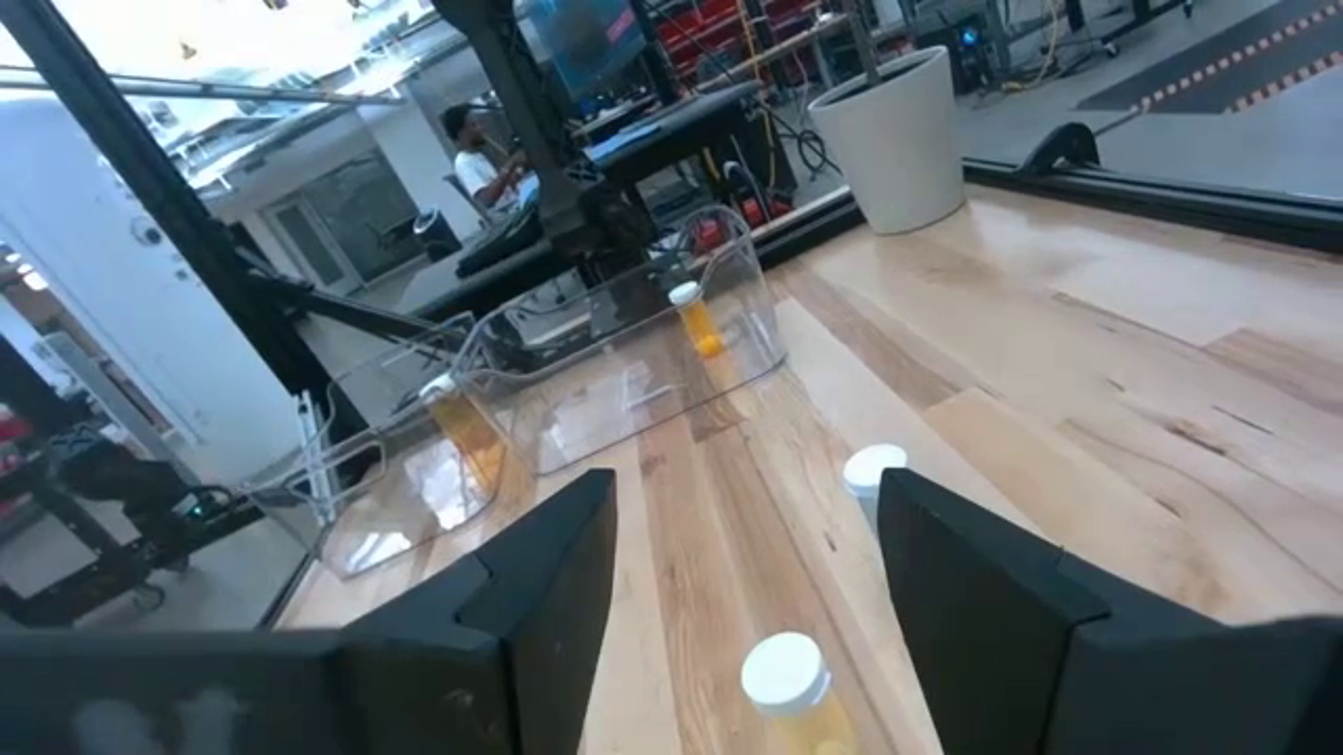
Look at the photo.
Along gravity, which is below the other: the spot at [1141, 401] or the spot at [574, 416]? The spot at [1141, 401]
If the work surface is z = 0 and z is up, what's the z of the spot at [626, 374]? About 4.7 centimeters
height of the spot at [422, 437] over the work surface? About 6.9 centimeters
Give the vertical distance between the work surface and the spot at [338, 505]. About 4.6 centimeters
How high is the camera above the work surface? About 24.6 centimeters
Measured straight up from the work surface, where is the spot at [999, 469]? About 0.0 centimeters
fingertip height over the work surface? About 18.3 centimeters
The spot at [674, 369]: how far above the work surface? About 3.5 centimeters
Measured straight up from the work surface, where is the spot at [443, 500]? About 2.1 centimeters
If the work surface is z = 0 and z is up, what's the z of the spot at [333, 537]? About 2.5 centimeters
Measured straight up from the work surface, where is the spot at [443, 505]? About 1.8 centimeters
